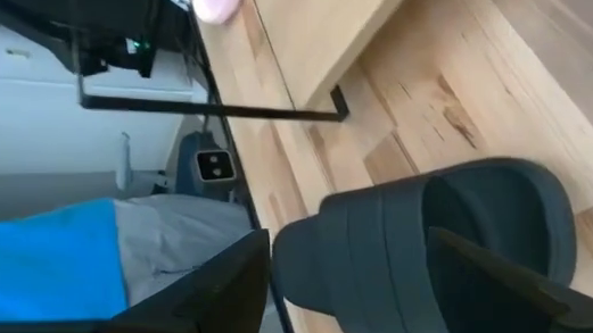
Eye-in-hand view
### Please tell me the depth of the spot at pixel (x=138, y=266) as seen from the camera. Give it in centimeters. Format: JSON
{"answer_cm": 67.3}

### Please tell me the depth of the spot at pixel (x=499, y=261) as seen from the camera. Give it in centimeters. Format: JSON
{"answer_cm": 7.8}

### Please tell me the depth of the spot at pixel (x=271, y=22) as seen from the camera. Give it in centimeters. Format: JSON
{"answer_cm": 30.1}

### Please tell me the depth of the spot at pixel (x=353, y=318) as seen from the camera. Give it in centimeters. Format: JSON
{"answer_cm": 20.0}

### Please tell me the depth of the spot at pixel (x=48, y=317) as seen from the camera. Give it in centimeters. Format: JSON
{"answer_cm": 59.3}

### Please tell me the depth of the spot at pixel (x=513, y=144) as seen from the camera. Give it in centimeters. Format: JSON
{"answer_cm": 18.5}

